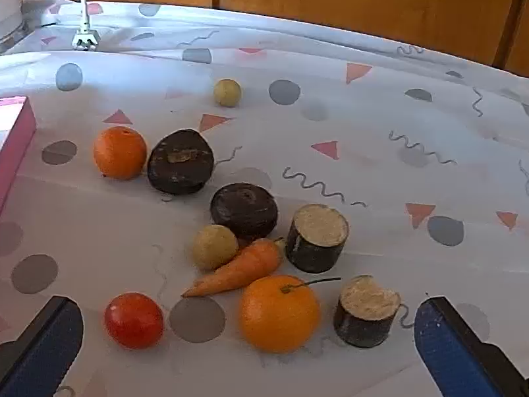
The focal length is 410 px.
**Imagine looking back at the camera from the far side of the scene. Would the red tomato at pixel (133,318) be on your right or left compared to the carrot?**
right

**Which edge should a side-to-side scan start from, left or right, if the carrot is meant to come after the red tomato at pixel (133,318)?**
left

